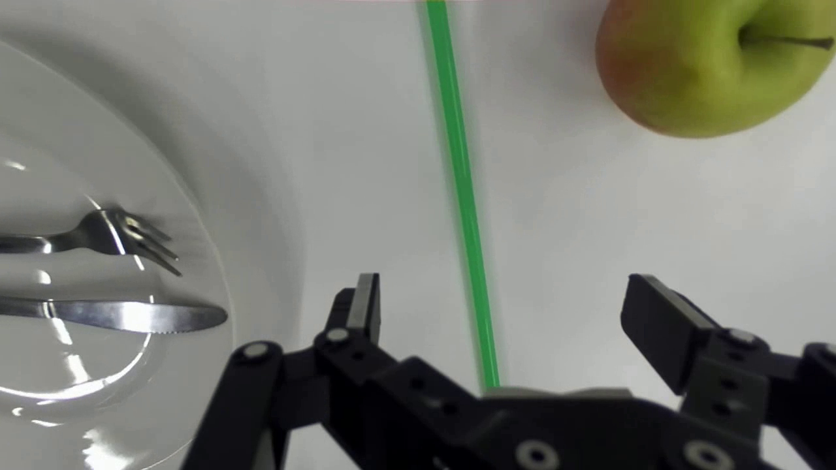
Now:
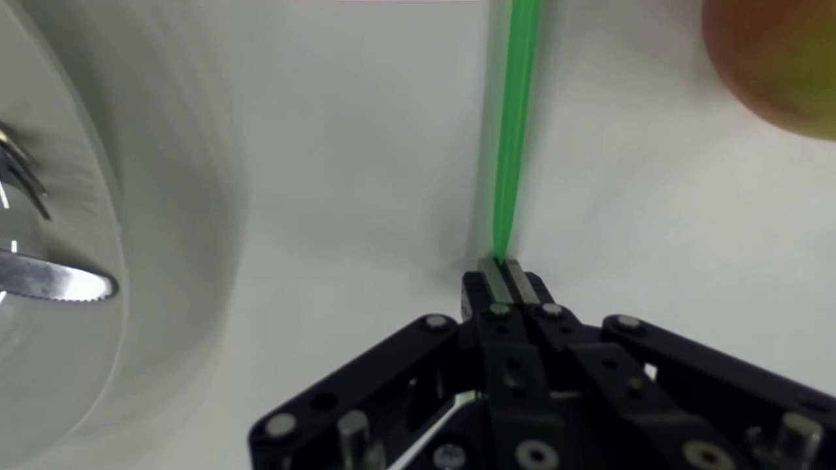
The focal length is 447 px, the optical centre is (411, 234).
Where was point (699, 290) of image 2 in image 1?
[635, 247]
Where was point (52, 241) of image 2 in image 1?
[176, 290]
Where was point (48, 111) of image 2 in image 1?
[169, 202]
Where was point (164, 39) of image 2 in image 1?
[235, 140]
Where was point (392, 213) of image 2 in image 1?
[407, 230]
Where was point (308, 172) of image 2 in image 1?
[344, 211]
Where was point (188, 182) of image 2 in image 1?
[261, 232]
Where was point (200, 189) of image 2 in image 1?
[269, 236]
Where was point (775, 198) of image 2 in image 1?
[672, 175]
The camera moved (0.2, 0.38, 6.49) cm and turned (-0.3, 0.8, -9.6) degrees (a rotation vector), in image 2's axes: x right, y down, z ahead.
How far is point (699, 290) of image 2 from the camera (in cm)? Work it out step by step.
Match in image 1: (635, 247)
Lens distortion: small
Without the rotation = (635, 247) rotated by (0.3, -0.8, 9.6) degrees = (622, 281)
Parallax in x = 622 - 699 = -77 px
Pixels from centre = 622 - 411 = 211 px
Depth = (focal length × move right - pixels from centre × move ahead) / parallax = (447 × 0.2 - 211 × 6.49) / (-77) = (89.4 - 1369.39) / (-77) = -1279.99 / (-77) = 16.6 cm
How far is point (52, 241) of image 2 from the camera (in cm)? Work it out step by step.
Match in image 1: (176, 290)
Lens distortion: small
Without the rotation = (176, 290) rotated by (0.3, -0.8, 9.6) degrees = (162, 247)
Parallax in x = 162 - 52 = 110 px
Pixels from centre = 162 - 411 = -249 px
Depth = (focal length × move right - pixels from centre × move ahead) / parallax = (447 × 0.2 - (-249) × 6.49) / 110 = (89.4 - (-1616.01)) / 110 = 1705.41 / 110 = 15.5 cm
